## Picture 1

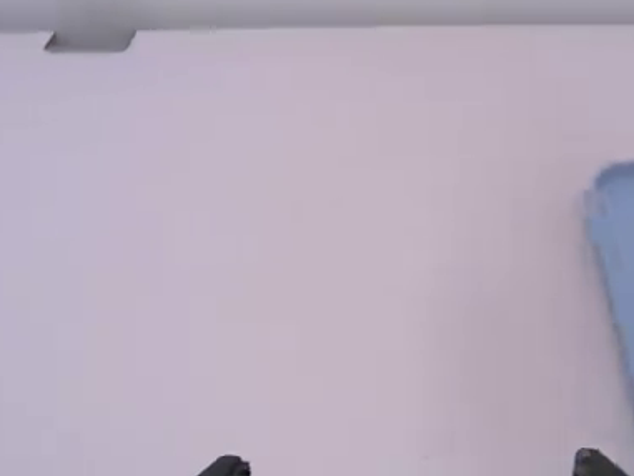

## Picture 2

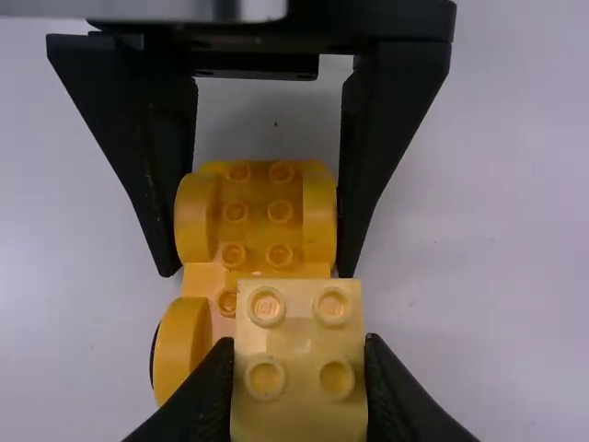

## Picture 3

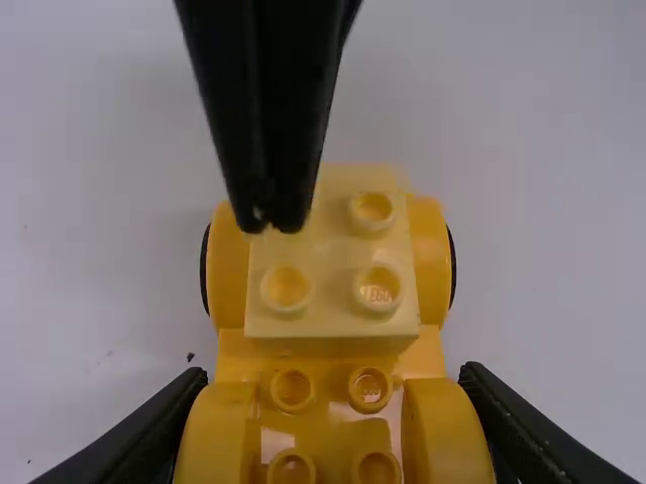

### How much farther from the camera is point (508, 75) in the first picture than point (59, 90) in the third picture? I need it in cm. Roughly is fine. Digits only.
30

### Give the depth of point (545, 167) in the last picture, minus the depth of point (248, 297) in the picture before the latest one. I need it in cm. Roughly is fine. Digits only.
5

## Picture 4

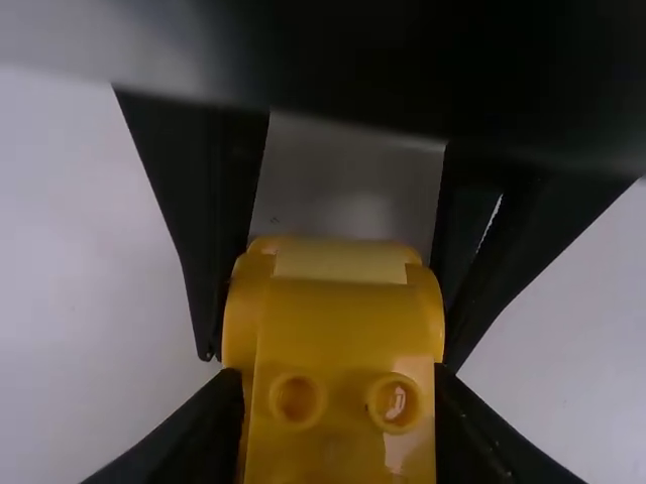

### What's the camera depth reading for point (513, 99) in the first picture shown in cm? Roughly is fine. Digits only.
43

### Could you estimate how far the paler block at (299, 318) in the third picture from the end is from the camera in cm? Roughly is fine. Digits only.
9

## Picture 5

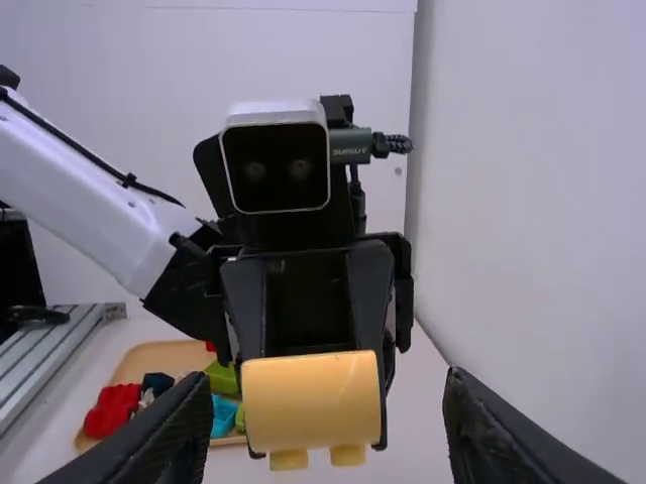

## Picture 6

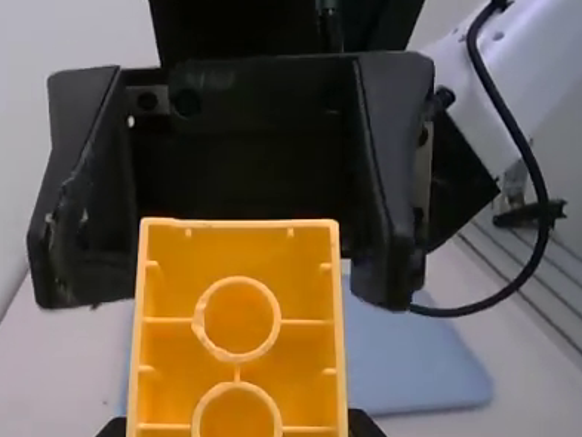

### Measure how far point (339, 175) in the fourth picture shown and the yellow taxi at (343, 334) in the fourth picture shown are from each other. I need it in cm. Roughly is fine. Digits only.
7

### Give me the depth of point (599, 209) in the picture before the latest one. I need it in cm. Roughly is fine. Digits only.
40

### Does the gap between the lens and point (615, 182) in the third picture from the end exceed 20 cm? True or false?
False.

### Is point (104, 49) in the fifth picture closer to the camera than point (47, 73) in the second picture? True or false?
False.

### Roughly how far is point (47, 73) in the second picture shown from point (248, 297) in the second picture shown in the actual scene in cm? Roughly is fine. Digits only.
19

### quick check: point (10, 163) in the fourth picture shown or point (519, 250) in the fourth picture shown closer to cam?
point (519, 250) in the fourth picture shown

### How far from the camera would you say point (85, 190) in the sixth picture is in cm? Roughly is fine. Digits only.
12

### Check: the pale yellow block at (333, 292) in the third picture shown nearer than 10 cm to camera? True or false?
True.

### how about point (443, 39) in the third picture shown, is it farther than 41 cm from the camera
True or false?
False.

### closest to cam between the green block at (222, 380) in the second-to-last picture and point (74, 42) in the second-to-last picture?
green block at (222, 380) in the second-to-last picture

